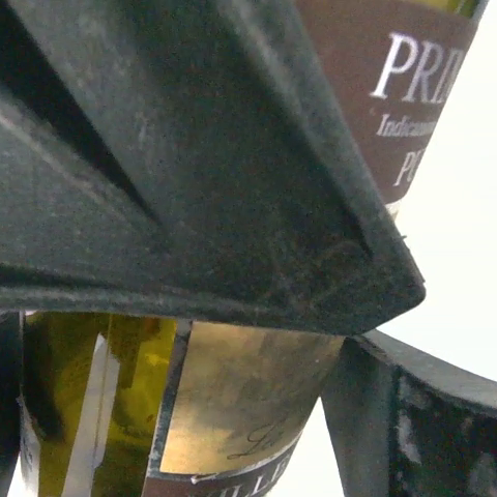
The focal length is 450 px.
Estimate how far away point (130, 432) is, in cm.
8.3
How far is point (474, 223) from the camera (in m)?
0.247
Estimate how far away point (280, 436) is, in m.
0.091
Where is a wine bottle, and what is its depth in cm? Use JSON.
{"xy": [170, 401], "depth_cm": 7.9}
